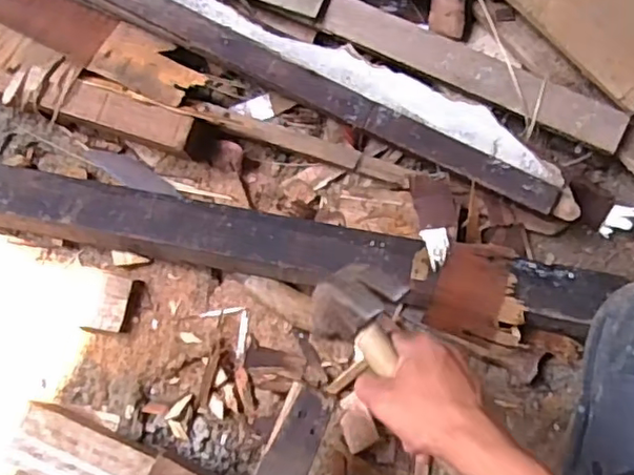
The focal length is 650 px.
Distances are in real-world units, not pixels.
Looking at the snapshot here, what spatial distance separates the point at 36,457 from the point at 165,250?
0.233 meters

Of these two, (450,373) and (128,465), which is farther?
(128,465)

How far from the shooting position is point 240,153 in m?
0.751

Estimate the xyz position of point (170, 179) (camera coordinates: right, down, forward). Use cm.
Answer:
(-17.3, -7.0, 77.4)

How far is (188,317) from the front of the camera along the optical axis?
0.722 metres

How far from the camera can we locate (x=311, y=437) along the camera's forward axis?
0.559 metres

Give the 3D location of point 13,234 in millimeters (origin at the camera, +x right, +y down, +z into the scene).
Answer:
(-341, -4, 746)

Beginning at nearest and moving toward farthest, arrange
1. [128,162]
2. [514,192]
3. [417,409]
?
[417,409], [514,192], [128,162]

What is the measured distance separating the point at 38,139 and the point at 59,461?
0.371m

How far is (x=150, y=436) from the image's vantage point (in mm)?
719

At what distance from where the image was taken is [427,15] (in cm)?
74.7

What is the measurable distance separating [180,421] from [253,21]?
0.436m

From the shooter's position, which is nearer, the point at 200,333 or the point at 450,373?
the point at 450,373

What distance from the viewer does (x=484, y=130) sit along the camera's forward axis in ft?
2.198

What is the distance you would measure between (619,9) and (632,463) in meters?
0.460

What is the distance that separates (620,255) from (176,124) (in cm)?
50.7

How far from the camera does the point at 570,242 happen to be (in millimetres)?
715

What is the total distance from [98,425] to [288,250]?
26.8cm

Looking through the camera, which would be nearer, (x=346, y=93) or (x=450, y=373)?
(x=450, y=373)

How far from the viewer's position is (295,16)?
0.733m

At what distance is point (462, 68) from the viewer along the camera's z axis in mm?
697

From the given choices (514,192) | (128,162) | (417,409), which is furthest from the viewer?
(128,162)

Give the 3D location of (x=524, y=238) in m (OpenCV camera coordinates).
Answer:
(0.228, 0.000, 0.715)
